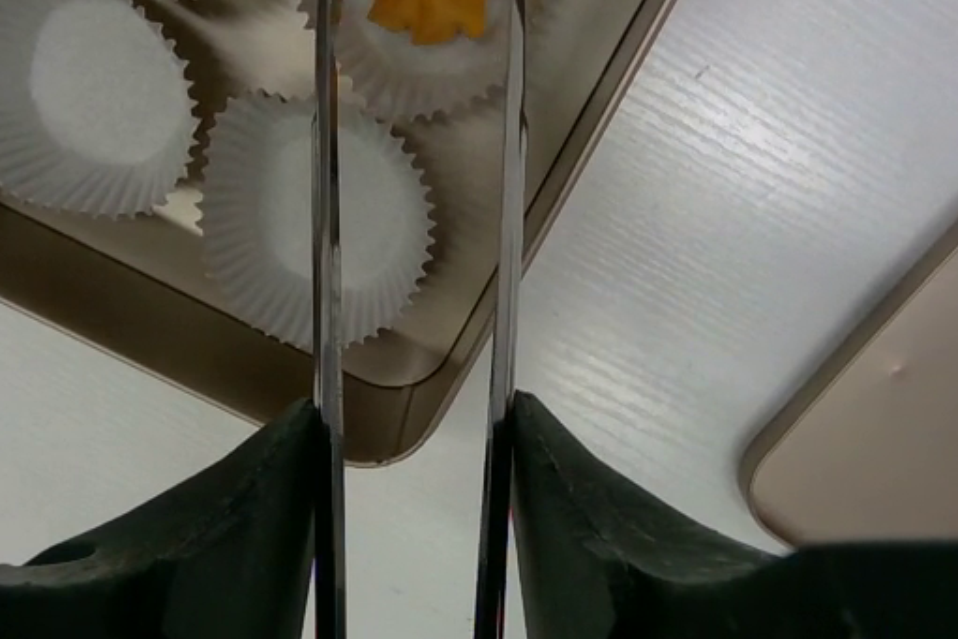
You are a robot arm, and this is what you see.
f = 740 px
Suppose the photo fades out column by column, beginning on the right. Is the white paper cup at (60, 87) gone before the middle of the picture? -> no
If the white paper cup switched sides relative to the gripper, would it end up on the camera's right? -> yes
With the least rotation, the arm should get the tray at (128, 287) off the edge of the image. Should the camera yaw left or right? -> right
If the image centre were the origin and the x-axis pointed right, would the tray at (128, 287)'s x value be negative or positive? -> negative
